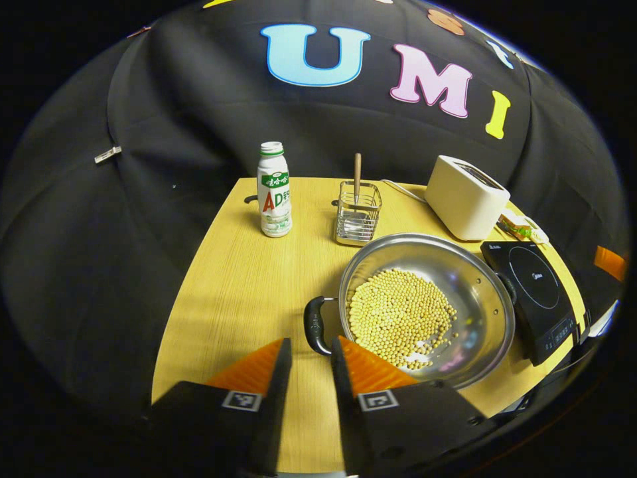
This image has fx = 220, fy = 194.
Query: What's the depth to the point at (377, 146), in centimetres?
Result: 68cm
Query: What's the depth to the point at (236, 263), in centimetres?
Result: 35cm
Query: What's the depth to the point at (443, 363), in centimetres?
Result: 22cm
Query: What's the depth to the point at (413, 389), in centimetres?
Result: 6cm
